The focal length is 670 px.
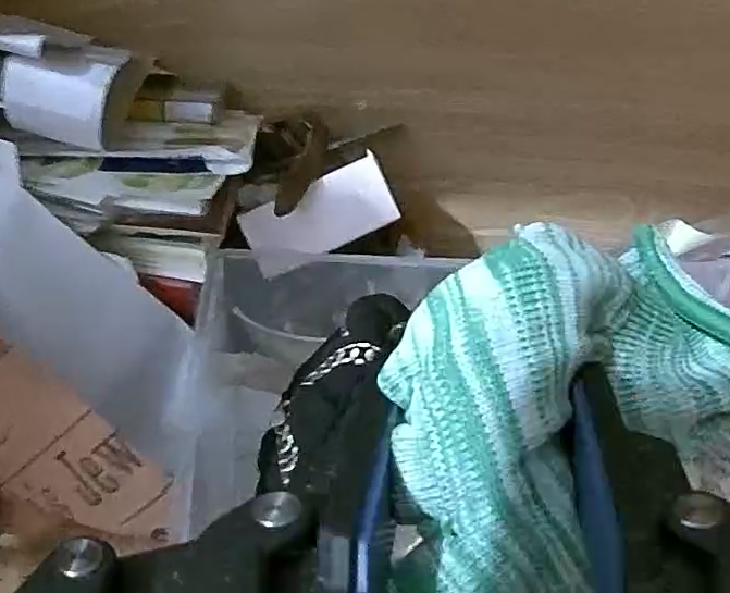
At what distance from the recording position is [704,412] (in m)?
0.12

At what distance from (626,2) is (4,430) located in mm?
370

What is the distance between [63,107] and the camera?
0.21 metres

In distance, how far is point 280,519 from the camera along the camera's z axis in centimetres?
8.4

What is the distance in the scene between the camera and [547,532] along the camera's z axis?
93 mm

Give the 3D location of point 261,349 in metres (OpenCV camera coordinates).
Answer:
(-0.050, 0.026, 0.321)

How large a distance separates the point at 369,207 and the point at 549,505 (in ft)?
0.75

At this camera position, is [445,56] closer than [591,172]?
Yes

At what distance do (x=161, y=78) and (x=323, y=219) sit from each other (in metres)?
0.12

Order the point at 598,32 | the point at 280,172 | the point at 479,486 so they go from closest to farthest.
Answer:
1. the point at 479,486
2. the point at 280,172
3. the point at 598,32

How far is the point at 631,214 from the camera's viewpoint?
0.41 meters

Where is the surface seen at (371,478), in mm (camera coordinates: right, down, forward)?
(0, 25, 92)

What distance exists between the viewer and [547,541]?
9.3 centimetres

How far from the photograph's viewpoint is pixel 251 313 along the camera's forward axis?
315 millimetres

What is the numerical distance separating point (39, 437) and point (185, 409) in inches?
2.85

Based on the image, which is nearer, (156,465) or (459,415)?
(459,415)

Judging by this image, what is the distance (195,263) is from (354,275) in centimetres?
7.2

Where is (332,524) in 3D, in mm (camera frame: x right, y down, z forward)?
(-5, 30, 83)

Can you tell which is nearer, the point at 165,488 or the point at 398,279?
the point at 165,488

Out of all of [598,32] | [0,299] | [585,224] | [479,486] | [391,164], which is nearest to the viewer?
[479,486]

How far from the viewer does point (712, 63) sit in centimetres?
34.6

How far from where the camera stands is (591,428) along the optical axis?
3.75 inches

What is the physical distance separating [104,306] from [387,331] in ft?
0.40
